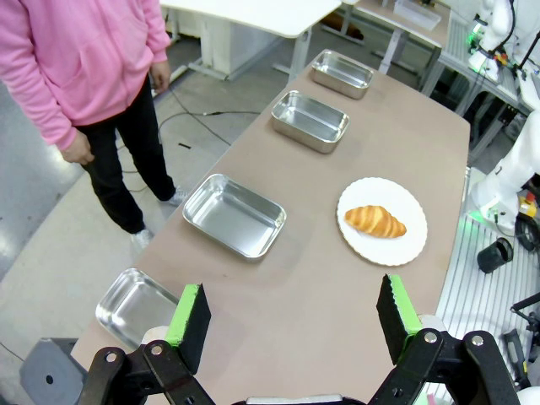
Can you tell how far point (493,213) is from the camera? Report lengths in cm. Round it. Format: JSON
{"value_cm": 85}
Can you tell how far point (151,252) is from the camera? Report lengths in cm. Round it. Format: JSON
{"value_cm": 58}
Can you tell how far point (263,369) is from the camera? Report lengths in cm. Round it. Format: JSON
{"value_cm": 50}
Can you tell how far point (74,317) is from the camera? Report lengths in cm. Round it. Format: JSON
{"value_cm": 129}
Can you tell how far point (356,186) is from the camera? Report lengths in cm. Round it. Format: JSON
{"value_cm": 70}
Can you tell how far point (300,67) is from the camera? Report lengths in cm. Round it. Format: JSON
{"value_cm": 142}
